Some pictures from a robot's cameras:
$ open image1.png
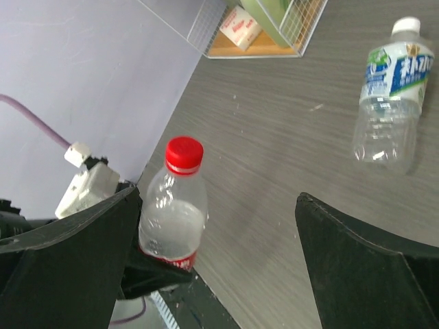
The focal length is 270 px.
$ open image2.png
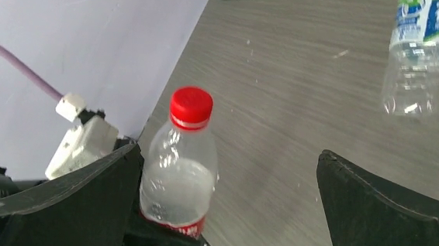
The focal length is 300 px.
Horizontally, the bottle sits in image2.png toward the right.
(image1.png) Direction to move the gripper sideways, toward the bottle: right.
